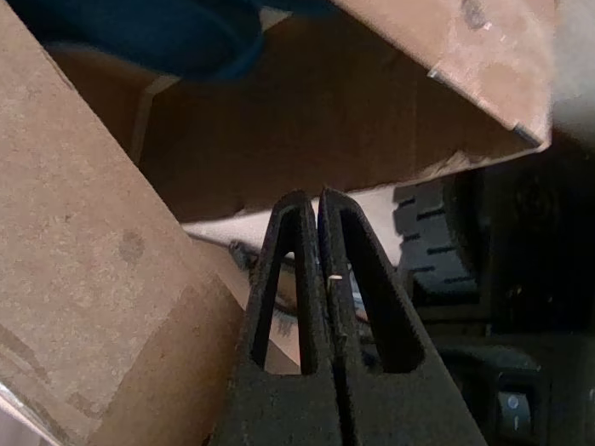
Pixel [425, 197] is at a depth of 368 millimeters.
The segment joining pixel [425, 197] and pixel [466, 207] has a length of 27 millimeters.
The depth of pixel [480, 340] is 324 millimeters.
From the camera's viewpoint, the farther of pixel [466, 207] and pixel [557, 349] is pixel [466, 207].
In the real scene, pixel [518, 294] and pixel [496, 306] are separated by 22 millimeters, point to point.
